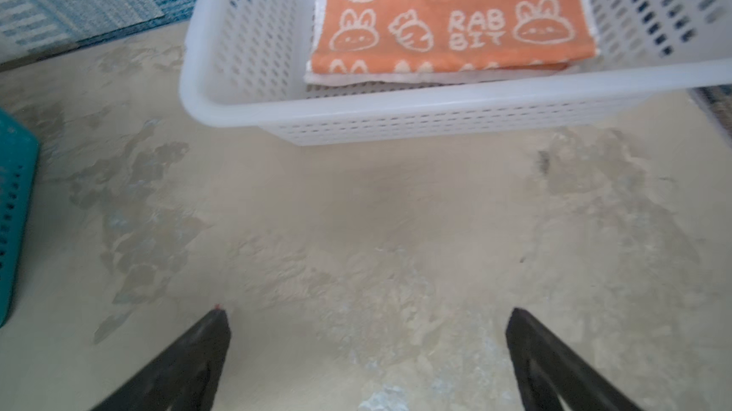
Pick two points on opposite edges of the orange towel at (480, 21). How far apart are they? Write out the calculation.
Physical span ≈ 25.5 cm
Endpoints: (313, 44), (584, 7)
Span in the image = √((584 − 313)² + (44 − 7)²) = 274 px
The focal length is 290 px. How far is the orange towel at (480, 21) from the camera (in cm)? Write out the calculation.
Depth = focal length × physical span / span in the image = 290 × 25.5 / 274 = 27.0 cm
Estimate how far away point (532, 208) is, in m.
0.231
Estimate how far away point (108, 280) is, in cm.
25.2
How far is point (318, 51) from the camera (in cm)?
28.2
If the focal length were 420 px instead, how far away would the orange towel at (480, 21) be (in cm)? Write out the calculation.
Depth = focal length × physical span / span in the image = 420 × 25.5 / 274 = 39.1 cm
